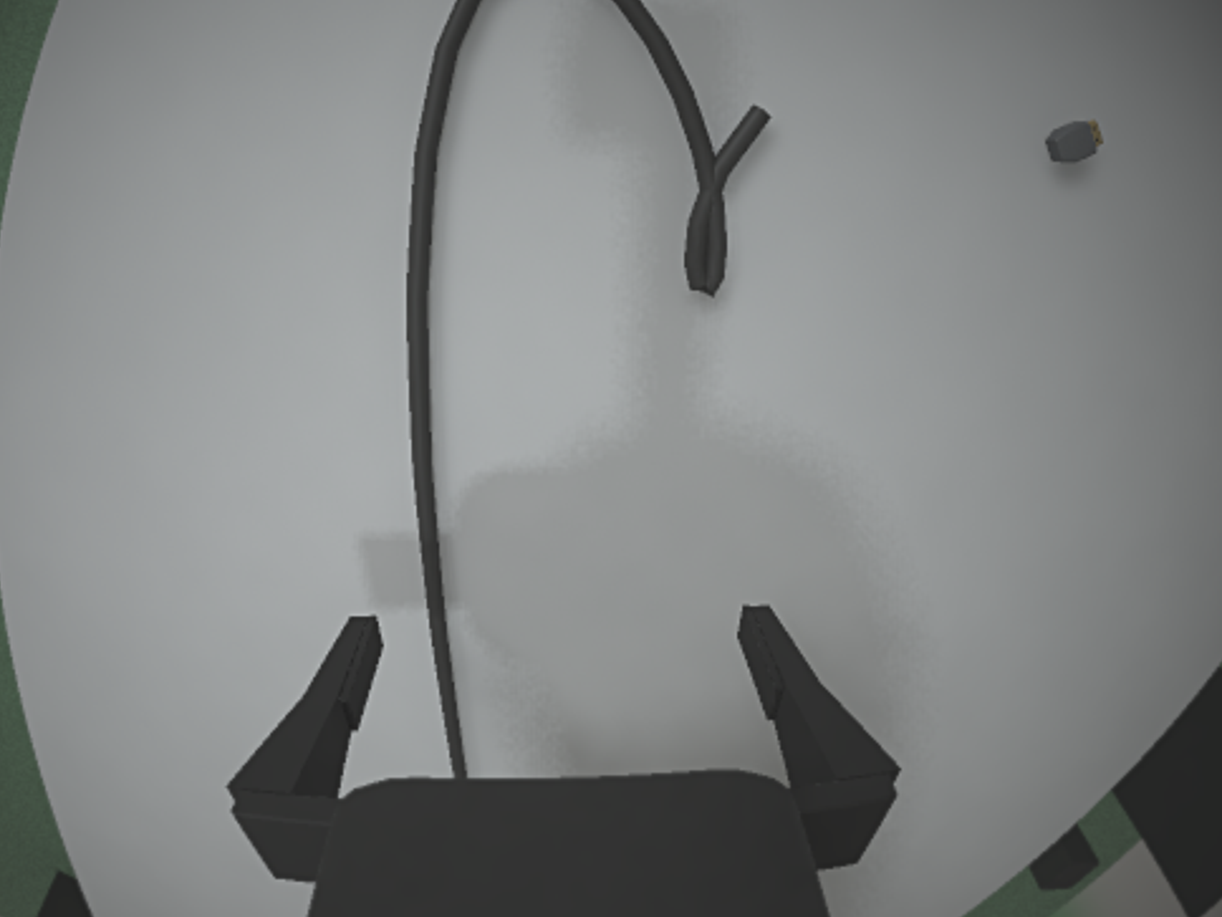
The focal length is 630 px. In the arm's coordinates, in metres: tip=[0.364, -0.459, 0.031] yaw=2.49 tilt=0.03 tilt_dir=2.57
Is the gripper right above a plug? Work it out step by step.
Plug: pixel (1074, 142)
Where the gripper would land: (554, 550)
Gap right in the image ≈ 0.158 m
Gap up in the image ≈ 0.137 m
Image right, in the arm's axes = (cos(yaw), sin(yaw)) = (cos(2.49), sin(2.49)) = (-0.795, 0.606)
Image up, in the arm's axes = (-sin(yaw), cos(yaw)) = (-0.606, -0.795)
Move = gap right × image right + gap up × image up = 0.158 × (-0.795, 0.606) + 0.137 × (-0.606, -0.795) = (-0.209, -0.013) m
New position = tip + move = (0.364, -0.459) + (-0.209, -0.013) = (0.155, -0.472) m
Distance to move = √((-0.209)² + (-0.013)²) = 0.209 m
Lined up (within 0.02 m)? 0.209 ≥ 0.02, so no
